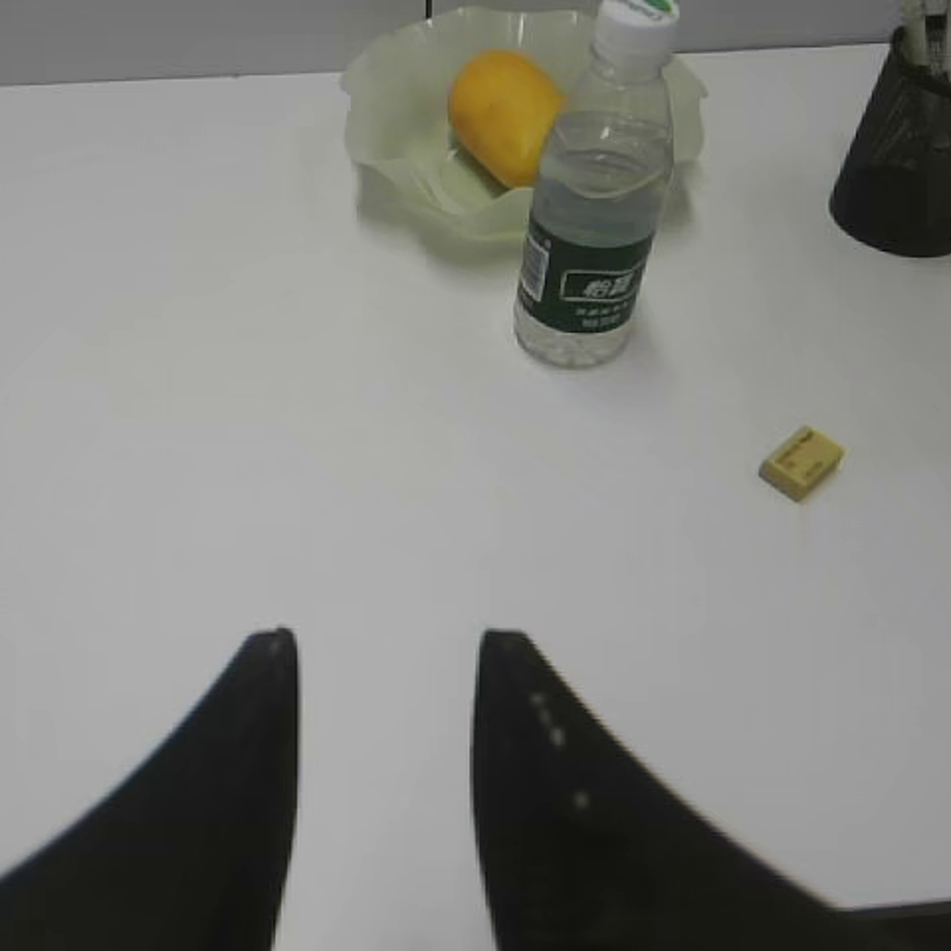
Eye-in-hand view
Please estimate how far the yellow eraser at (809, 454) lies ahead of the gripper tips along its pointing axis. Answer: 30.8 cm.
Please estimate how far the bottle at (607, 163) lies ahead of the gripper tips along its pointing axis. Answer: 32.8 cm.
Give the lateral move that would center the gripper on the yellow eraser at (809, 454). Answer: Right 19.4 cm.
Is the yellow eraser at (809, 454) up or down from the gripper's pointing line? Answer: Down.
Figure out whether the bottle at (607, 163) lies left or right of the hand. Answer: Right.
